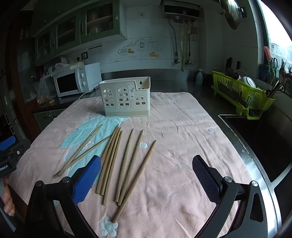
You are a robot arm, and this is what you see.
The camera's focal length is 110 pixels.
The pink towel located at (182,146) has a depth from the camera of 29.5 cm.
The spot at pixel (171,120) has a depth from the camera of 40.3 cm.
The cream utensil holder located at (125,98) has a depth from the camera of 40.7 cm.
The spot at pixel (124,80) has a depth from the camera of 42.2 cm.
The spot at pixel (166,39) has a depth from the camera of 91.0 cm.
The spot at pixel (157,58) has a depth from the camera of 103.8 cm.
